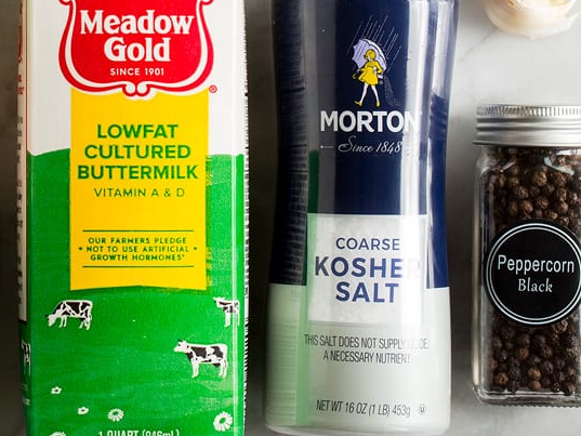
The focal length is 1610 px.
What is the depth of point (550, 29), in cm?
58.8
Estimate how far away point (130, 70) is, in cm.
53.2
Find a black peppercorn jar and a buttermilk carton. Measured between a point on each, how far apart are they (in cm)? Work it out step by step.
Black peppercorn jar: pixel (537, 258), depth ≈ 55.0 cm
Buttermilk carton: pixel (132, 128), depth ≈ 53.1 cm
Difference across the image ≈ 14.7 cm
Depth difference = 55.0 - 53.1 = 1.9 cm
Total distance = √(difference across the image² + depth difference²) = √(14.7² + 1.9²) = 14.8 cm
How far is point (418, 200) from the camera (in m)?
0.548
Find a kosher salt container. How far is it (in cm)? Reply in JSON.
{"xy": [361, 190], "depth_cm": 54.4}
